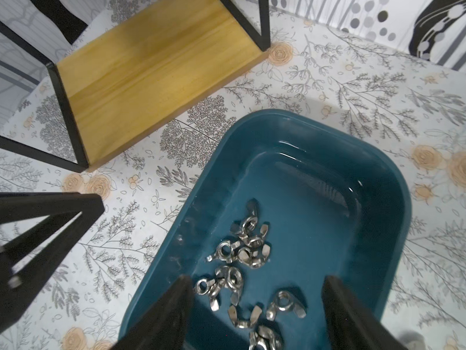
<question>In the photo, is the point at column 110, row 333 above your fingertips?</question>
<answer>No</answer>
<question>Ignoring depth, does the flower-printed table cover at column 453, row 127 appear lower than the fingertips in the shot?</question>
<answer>No</answer>
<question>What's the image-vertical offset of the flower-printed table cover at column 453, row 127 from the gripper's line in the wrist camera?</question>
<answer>Up by 34 mm</answer>
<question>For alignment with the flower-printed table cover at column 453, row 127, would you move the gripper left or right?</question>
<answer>Right</answer>
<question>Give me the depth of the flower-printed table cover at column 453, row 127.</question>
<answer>Approx. 224 mm</answer>
